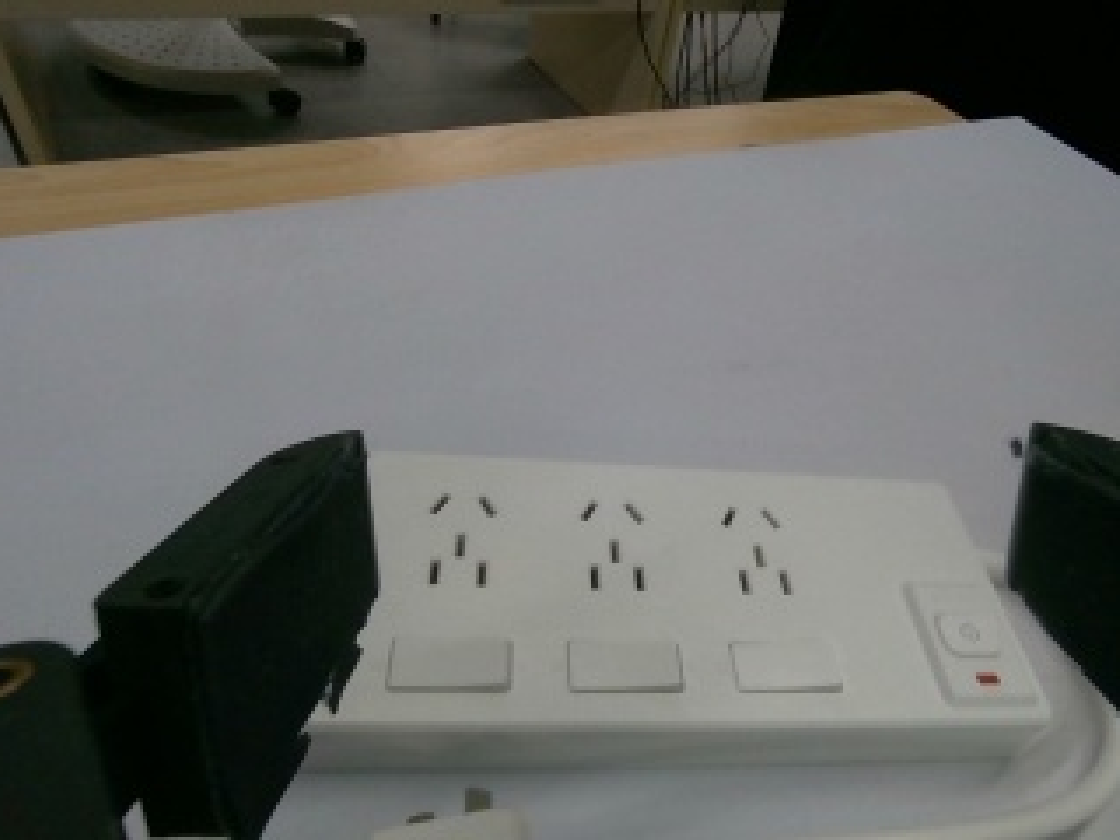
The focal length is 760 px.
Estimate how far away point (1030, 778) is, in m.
0.219
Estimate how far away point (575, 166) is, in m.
0.432
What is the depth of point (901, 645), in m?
0.215
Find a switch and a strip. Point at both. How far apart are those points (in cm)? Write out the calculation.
Switch: at (971, 642), depth: about 21.7 cm
Strip: at (659, 607), depth: about 21.0 cm
Difference across the image: about 9.1 cm
Depth difference = 21.7 - 21.0 = 0.7 cm
Straight-line distance = sqrt(difference across the image^2 + depth difference^2) = sqrt(9.1^2 + 0.7^2) = 9.1 cm
